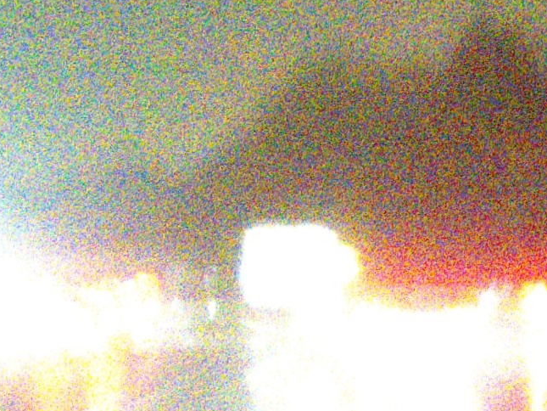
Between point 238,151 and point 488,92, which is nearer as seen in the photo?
point 238,151

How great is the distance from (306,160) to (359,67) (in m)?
3.11

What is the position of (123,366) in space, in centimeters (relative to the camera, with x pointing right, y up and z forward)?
(-340, -348, 3123)

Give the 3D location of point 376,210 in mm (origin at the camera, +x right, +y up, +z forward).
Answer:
(3183, -131, 42141)

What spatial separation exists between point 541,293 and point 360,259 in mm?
8563

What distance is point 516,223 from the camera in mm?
70022

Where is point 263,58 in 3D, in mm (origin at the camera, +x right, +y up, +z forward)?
(-298, 4240, 42164)

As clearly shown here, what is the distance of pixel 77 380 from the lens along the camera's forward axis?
1228 inches

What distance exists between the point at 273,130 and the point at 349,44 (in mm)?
3359

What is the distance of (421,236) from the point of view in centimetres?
4195

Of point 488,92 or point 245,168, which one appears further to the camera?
point 488,92

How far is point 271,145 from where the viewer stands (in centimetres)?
4206

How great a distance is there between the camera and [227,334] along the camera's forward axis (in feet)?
138

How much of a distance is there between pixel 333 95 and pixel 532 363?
40.0 ft

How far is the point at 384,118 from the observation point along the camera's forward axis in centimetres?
4210

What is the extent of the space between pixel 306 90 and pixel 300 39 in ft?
4.85

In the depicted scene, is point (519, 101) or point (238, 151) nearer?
point (238, 151)

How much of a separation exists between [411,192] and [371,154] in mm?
1682

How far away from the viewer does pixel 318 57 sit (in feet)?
138

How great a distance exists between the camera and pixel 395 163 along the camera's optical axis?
138ft

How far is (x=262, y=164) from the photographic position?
138 feet
